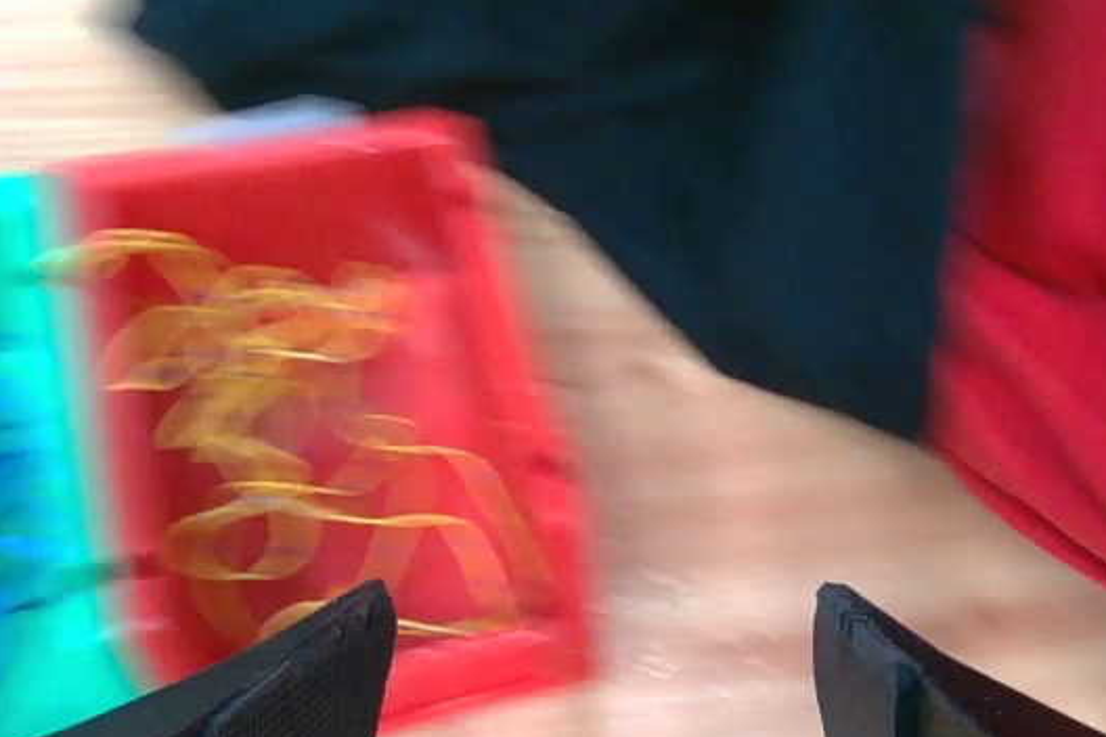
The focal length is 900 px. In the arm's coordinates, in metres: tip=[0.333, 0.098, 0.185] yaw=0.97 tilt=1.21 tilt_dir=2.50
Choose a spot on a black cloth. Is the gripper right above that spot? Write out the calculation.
Black cloth: at (725, 124)
Where the gripper would land: (561, 715)
Error right in the image: about 0.055 m
Error up in the image: about 0.226 m
Image right, in the arm's axes = (cos(yaw), sin(yaw)) = (cos(0.97), sin(0.97)) = (0.565, 0.825)
Image up, in the arm's axes = (-sin(yaw), cos(yaw)) = (-0.825, 0.565)
Move = error right * image right + error up * image up = 0.055 * (0.565, 0.825) + 0.226 * (-0.825, 0.565) = (-0.155, 0.173) m
Goal = tip + move = (0.333, 0.098) + (-0.155, 0.173) = (0.178, 0.271) m
Distance to move = sqrt((-0.155)^2 + 0.173^2) = 0.232 m
Lined up (within 0.02 m)? 0.232 >= 0.02, so no
